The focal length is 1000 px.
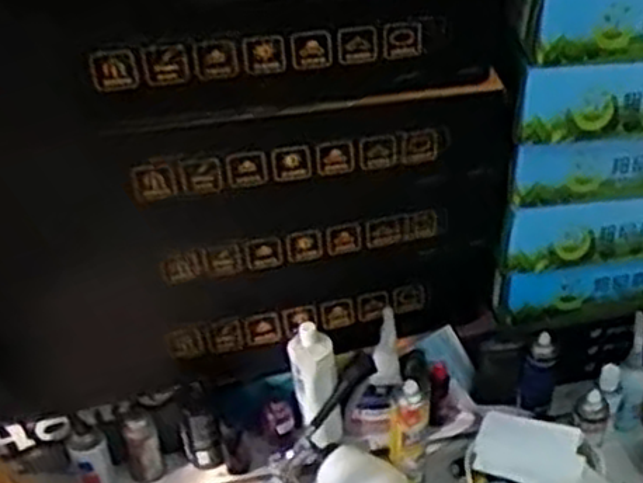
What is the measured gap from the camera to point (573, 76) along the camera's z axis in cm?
154.8

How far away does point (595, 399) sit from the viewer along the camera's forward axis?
5.553ft

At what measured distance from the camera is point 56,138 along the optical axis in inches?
58.34

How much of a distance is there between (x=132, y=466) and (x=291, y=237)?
1.656 ft

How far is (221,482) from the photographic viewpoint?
5.847 ft

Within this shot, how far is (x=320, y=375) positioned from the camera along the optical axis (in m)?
1.73

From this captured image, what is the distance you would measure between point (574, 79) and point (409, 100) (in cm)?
26.9

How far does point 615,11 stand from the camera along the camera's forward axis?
149.0cm

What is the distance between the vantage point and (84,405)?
1.73 m

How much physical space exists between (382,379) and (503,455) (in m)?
0.26

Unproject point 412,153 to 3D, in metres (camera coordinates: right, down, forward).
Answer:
(0.142, -0.136, 1.569)

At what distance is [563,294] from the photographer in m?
1.79

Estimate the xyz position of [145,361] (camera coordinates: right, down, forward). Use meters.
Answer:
(-0.286, 0.201, 1.725)

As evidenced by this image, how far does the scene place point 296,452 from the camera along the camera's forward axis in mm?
1768

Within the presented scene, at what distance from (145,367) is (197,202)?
0.33 metres

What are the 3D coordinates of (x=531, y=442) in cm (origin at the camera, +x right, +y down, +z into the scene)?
(35.0, 33.9, 163.5)
